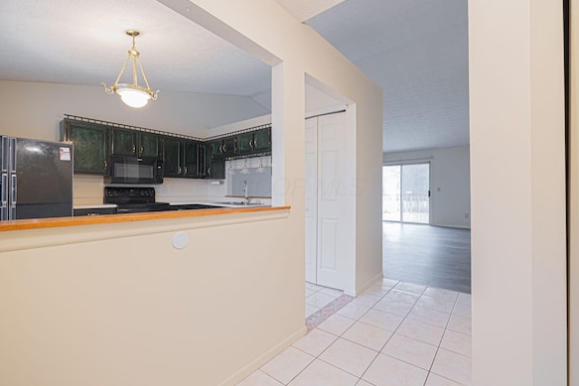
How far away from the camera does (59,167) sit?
2991mm

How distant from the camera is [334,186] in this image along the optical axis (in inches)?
127

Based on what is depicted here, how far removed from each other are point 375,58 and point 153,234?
3.96 meters

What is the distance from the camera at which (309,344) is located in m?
2.09

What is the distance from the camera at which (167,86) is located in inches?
178

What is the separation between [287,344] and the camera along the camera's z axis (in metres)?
2.07

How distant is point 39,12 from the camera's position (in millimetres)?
1997

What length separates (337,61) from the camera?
8.57 feet

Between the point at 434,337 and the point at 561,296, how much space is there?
5.36 ft

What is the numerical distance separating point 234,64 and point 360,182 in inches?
92.8

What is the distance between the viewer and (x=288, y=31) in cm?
201

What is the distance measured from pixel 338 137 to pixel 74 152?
3.61 meters

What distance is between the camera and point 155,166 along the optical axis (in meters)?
4.54

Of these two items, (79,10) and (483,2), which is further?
(79,10)

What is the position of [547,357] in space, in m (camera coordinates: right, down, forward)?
(0.78, 0.50, 0.77)

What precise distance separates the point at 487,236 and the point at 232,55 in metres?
3.29

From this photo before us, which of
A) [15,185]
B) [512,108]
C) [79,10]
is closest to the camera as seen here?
[512,108]

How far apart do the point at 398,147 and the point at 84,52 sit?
8.38 metres

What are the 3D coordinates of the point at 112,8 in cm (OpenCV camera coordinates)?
(-136, -144, 203)

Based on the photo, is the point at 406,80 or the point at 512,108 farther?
the point at 406,80

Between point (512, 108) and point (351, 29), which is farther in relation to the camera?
point (351, 29)

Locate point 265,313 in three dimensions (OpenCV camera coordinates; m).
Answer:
(-0.16, 0.86, 1.89)

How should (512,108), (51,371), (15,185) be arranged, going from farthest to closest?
(15,185), (51,371), (512,108)
